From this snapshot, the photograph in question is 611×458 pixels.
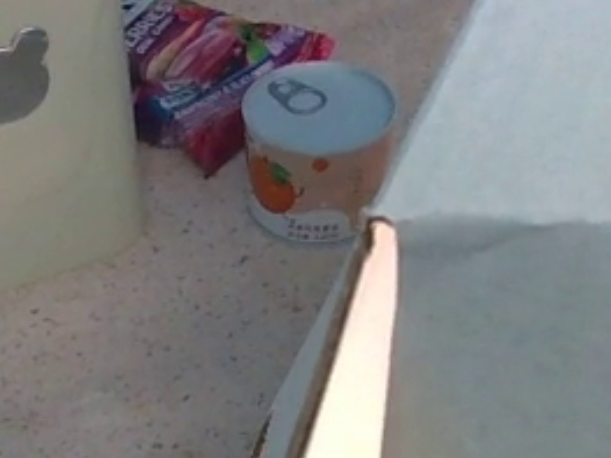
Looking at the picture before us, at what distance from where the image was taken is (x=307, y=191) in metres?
0.450

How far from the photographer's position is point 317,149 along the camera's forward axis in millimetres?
437

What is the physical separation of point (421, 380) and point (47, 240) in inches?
15.79

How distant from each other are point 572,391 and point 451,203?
0.049ft

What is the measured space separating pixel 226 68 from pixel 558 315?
495 millimetres

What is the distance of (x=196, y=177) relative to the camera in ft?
1.697

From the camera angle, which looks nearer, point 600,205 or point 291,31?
point 600,205

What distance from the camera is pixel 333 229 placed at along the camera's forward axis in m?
0.467

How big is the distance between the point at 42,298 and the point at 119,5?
14.9cm

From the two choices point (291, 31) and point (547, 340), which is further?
point (291, 31)

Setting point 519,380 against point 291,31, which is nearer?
point 519,380

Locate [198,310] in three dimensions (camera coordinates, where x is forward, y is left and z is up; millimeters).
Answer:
(440, 53, -40)

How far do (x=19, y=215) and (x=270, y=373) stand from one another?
0.458 feet

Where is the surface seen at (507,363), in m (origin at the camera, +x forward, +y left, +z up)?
(0.059, -0.013, -0.009)

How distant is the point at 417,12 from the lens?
0.650 m

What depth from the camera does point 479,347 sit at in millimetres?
60

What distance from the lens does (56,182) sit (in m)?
0.419

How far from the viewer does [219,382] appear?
408 mm

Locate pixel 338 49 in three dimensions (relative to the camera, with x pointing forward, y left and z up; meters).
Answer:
(0.616, -0.019, 0.115)

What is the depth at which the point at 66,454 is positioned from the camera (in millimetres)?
376
